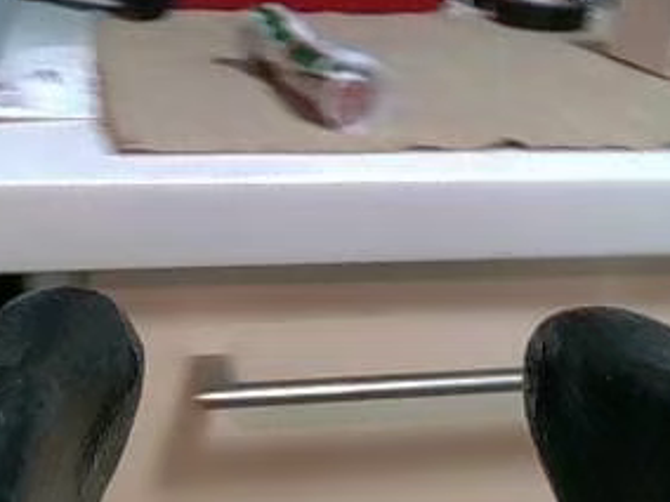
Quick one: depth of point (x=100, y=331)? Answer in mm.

92 millimetres, roughly.

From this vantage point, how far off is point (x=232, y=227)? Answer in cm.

The camera is 37.3 centimetres from point (x=232, y=227).

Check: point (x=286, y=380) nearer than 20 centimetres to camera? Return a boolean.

False

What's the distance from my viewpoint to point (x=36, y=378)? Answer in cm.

It's roughly 7.4 centimetres from the lens.

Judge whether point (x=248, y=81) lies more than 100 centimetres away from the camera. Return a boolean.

False

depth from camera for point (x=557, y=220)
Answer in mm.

The depth is 406 millimetres.

